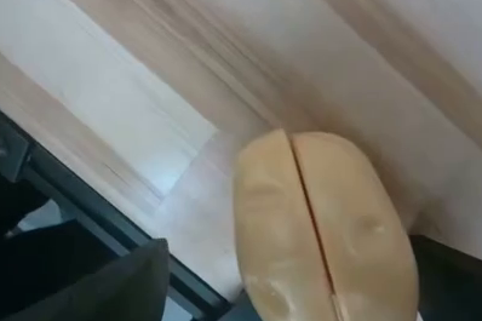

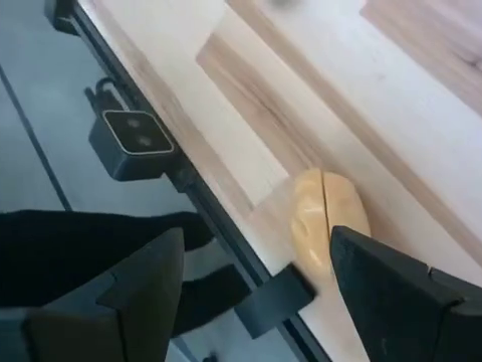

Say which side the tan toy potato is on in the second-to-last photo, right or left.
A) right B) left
A
